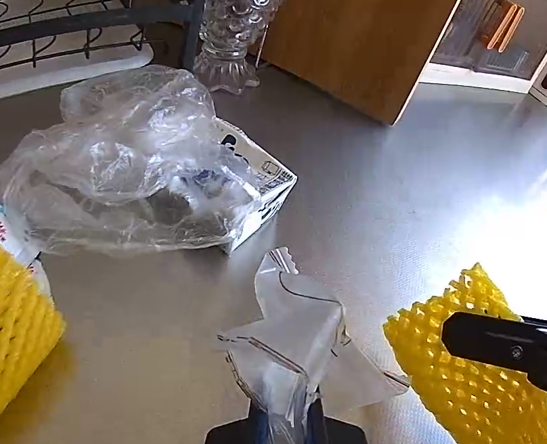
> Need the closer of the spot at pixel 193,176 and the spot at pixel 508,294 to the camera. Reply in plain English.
The spot at pixel 193,176 is nearer the lens.
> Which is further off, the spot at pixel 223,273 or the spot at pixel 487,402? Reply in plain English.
I'd go with the spot at pixel 223,273.
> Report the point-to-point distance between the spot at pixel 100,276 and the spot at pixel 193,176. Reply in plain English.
About 0.06m, straight-line.
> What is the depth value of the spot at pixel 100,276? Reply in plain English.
Depth: 0.18m.
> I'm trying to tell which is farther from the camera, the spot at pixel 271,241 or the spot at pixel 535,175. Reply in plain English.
Probably the spot at pixel 535,175.
